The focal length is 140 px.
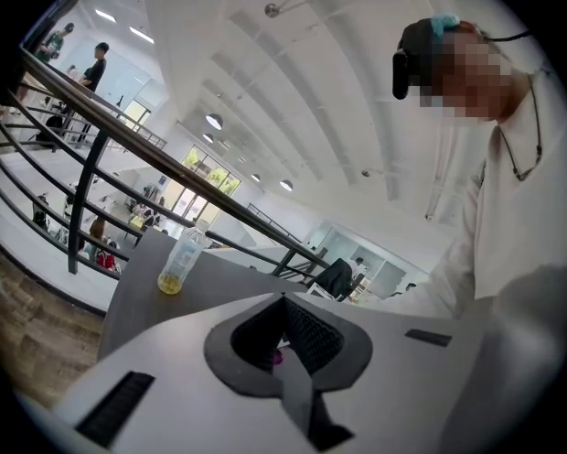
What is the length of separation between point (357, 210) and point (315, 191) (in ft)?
6.526

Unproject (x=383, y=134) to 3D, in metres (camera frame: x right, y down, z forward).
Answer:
(1.857, -1.715, 1.936)

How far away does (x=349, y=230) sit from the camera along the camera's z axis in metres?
3.996

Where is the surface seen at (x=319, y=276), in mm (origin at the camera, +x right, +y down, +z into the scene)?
(334, 463, 1220)

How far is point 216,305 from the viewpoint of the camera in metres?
0.381

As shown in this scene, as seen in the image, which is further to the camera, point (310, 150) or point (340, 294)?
point (310, 150)

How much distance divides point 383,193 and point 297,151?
3.055 m

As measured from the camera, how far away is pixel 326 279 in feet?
3.830

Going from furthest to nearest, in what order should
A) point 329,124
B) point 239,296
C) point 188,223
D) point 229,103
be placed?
point 229,103 → point 329,124 → point 188,223 → point 239,296

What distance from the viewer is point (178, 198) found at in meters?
6.016

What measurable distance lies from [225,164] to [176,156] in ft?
8.039

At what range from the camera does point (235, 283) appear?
567mm

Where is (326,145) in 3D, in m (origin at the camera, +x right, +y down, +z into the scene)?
(1.232, -2.320, 3.478)

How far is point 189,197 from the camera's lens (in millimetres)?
6327

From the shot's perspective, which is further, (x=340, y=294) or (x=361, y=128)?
(x=361, y=128)

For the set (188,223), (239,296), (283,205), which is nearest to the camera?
(239,296)

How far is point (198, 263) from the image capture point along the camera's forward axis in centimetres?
50.9

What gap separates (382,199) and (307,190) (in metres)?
3.060

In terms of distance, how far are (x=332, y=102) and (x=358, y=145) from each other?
3.817 ft

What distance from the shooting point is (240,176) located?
686.9 cm

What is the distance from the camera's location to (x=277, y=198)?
22.207 ft

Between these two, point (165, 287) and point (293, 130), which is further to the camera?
point (293, 130)

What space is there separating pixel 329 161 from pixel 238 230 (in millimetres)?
5865
